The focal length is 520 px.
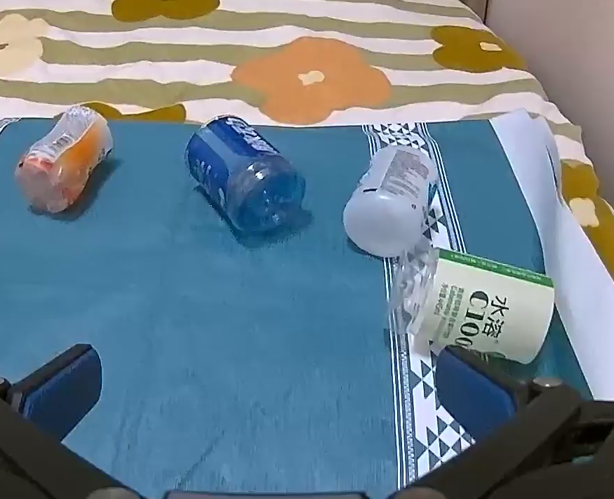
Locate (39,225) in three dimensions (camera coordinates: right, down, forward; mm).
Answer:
(-218, -19, 389)

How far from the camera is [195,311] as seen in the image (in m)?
0.347

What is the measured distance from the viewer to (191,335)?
0.335m

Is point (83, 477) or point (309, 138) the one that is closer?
point (83, 477)

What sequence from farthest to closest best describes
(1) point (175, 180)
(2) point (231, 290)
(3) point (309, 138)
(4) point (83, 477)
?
1. (3) point (309, 138)
2. (1) point (175, 180)
3. (2) point (231, 290)
4. (4) point (83, 477)

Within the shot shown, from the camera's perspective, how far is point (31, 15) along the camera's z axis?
100.6cm

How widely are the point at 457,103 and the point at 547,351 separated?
55.6 cm

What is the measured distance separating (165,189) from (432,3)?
3.249 ft

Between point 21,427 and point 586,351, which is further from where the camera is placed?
point 586,351

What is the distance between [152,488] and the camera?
26.4cm

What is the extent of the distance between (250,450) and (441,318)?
0.136 meters

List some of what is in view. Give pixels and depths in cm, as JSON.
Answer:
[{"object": "green-labelled cup", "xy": [481, 303], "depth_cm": 30.0}, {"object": "blue cup", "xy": [243, 177], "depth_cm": 36.3}, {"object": "pale grey cup", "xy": [386, 196], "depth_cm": 35.0}]

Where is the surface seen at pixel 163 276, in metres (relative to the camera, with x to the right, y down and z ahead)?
(-0.102, 0.019, 0.365)

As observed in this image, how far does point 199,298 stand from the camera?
355 millimetres

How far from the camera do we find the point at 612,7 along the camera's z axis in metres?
0.751

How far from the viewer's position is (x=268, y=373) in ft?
1.054

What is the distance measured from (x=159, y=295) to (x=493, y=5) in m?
1.243

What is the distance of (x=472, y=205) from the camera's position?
16.98 inches
